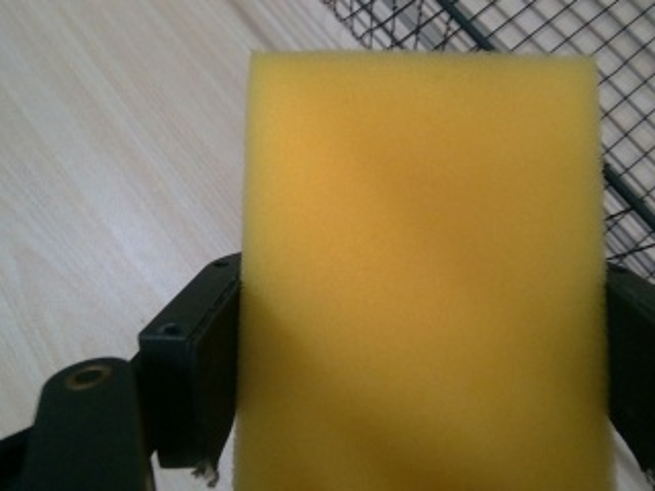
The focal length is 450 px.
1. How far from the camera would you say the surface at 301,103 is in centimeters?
~8.2 centimetres
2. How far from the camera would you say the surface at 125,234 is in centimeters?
~21.0 centimetres
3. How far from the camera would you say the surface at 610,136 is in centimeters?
~19.2 centimetres
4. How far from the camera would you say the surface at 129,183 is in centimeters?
~21.4 centimetres
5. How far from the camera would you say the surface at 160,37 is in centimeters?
~22.7 centimetres
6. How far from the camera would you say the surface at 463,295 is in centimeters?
~7.6 centimetres
